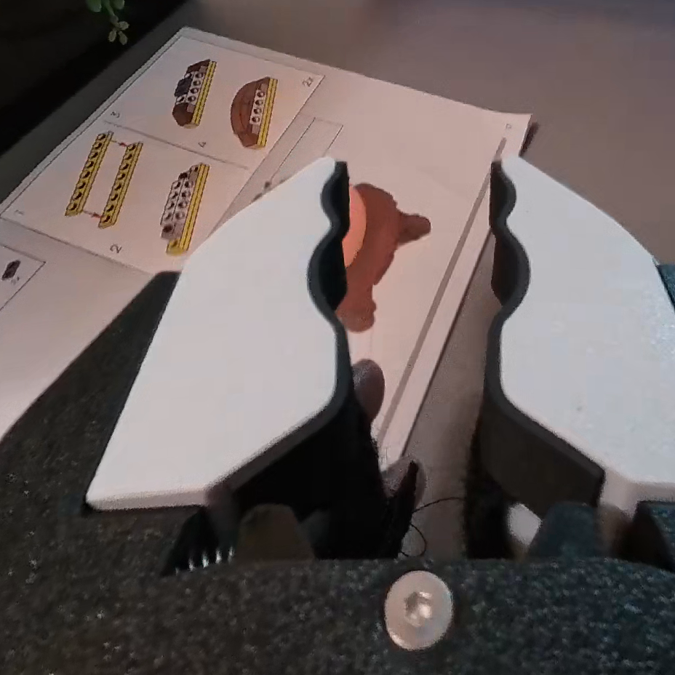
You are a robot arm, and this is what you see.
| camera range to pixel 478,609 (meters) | 0.055 |
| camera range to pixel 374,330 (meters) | 0.199 |
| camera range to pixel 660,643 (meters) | 0.051 |
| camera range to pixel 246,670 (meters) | 0.055 |
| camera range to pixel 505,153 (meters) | 0.220 |
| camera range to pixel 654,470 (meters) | 0.065 |
